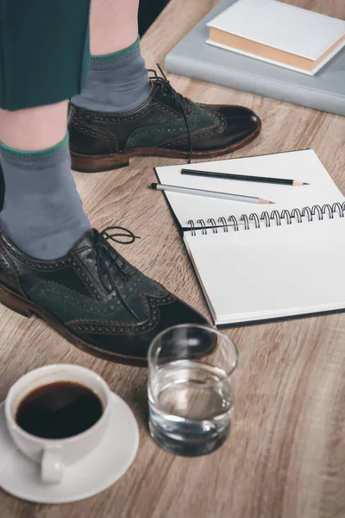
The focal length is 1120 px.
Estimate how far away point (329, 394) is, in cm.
117.2
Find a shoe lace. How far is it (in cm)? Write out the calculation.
Position in the image: (177, 98)
Edges: (157, 63), (191, 161)
Apparent span = √((191 − 157)² + (161 − 63)²) = 104 px
True span ≈ 13.8 cm
Depth = focal length × true span ÷ apparent span = 1120 × 13.8 ÷ 104 = 148.6 cm
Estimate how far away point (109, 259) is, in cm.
122.2
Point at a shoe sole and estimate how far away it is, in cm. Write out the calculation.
Position in the image: (148, 152)
Edges: (72, 166), (259, 133)
Apparent span = √((259 − 72)² + (166 − 133)²) = 190 px
True span ≈ 24.7 cm
Depth = focal length × true span ÷ apparent span = 1120 × 24.7 ÷ 190 = 145.6 cm
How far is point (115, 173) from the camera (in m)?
1.46
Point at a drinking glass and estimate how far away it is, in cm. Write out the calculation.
Position in the image: (191, 388)
Edges: (188, 455), (193, 325)
Apparent span = √((193 − 188)² + (455 − 325)²) = 130 px
True span ≈ 12.9 cm
Depth = focal length × true span ÷ apparent span = 1120 × 12.9 ÷ 130 = 111.1 cm
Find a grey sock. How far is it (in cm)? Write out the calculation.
Position in the image: (116, 82)
Edges: (80, 107), (143, 60)
Apparent span = √((143 − 80)² + (107 − 60)²) = 79 px
True span ≈ 10.1 cm
Depth = focal length × true span ÷ apparent span = 1120 × 10.1 ÷ 79 = 143.2 cm
